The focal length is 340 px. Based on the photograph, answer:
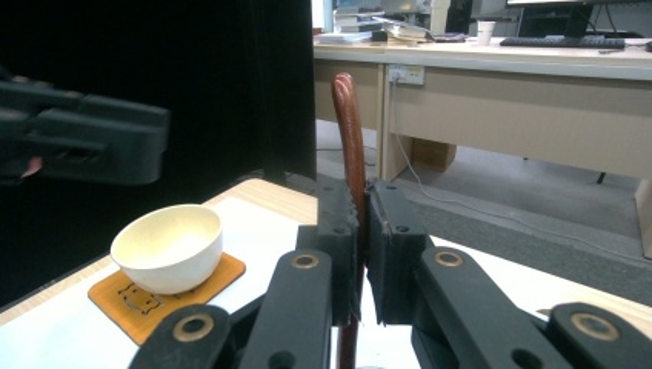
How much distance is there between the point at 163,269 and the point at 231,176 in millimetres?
1337

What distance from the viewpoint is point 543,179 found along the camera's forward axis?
192.8cm

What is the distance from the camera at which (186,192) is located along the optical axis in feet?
4.709

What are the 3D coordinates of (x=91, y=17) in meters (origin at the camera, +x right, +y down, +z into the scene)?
(-0.681, -0.487, 0.963)

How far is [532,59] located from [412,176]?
92.8 centimetres

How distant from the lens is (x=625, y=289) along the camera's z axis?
3.908ft

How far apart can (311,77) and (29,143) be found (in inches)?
54.65

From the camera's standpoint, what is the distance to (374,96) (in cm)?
172.1

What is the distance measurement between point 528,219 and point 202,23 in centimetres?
167.8

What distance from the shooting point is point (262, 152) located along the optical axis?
5.536ft

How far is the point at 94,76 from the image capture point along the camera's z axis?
1.009 meters

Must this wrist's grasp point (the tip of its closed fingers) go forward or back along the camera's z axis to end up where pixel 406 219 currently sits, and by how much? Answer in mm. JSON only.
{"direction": "back", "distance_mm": 41}

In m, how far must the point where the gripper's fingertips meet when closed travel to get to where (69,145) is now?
0.112

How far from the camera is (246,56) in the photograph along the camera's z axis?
145.8 cm

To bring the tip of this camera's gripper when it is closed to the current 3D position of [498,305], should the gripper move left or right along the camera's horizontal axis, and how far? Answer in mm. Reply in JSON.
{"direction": "right", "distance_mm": 18}

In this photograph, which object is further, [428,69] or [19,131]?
[428,69]

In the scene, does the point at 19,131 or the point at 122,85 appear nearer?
the point at 19,131

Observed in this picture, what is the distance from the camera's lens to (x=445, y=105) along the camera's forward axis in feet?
5.016

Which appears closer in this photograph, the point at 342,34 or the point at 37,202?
the point at 37,202

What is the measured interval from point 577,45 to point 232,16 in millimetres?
1424

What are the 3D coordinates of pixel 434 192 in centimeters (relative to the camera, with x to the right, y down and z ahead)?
(59.9, 4.3, 185.1)

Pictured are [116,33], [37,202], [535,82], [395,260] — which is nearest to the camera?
[395,260]

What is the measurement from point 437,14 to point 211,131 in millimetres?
1334

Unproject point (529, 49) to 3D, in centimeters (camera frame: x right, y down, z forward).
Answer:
(81.8, -54.4, 133.3)

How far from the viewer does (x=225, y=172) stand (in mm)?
1587

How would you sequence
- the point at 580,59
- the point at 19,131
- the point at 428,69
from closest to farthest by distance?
1. the point at 19,131
2. the point at 580,59
3. the point at 428,69

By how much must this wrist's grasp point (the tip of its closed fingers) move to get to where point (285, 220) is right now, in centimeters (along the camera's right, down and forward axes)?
(-7.2, 4.8, 40.4)
